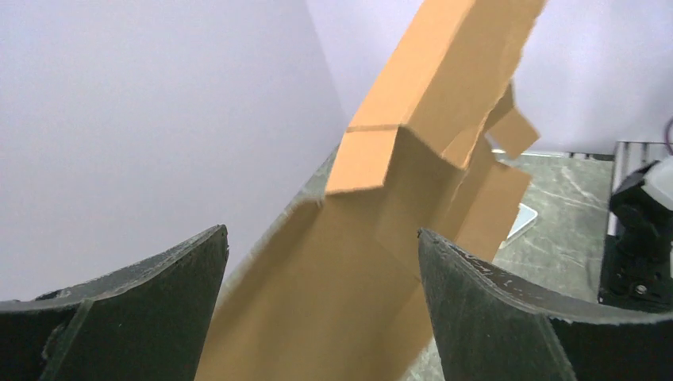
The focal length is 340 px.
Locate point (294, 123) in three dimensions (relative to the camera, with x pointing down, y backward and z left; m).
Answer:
(-0.190, -0.943, 0.114)

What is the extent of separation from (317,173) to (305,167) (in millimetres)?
42

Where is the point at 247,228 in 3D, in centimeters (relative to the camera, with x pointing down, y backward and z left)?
(9.0, -86.6, 22.3)

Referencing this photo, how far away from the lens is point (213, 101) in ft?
2.431

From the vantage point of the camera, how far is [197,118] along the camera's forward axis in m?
0.716

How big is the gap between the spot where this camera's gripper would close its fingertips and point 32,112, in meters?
0.588

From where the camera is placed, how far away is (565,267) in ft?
1.915

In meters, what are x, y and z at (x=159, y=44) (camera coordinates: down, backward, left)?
(-0.277, -0.633, 0.329)

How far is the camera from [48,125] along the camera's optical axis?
52.4cm

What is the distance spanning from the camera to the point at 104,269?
0.616 m

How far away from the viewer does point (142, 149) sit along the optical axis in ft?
2.099

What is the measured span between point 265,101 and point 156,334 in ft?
2.688

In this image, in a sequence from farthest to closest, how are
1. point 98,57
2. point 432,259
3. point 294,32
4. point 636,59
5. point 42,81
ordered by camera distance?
1. point 294,32
2. point 636,59
3. point 98,57
4. point 42,81
5. point 432,259

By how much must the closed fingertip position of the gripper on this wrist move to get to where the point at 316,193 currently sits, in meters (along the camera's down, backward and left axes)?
(-0.016, -0.802, 0.047)

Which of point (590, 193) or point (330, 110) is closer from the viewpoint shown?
point (590, 193)

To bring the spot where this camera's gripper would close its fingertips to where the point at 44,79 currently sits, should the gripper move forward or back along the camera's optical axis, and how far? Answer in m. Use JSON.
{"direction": "forward", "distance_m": 0.363}

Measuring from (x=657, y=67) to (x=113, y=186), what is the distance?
1009 mm

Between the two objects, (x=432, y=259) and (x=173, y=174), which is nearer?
(x=432, y=259)

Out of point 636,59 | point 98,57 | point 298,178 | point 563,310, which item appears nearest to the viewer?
point 563,310

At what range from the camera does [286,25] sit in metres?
0.868

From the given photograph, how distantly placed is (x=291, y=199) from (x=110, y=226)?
1.503 ft

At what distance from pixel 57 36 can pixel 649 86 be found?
3.372 feet

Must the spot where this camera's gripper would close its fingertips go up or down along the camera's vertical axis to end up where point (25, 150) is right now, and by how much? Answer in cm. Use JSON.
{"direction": "up", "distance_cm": 8.1}

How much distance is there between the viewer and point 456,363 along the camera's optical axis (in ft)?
0.327

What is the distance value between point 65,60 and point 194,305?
60.9 cm

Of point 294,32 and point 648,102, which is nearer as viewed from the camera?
point 648,102

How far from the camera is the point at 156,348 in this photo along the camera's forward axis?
90 millimetres
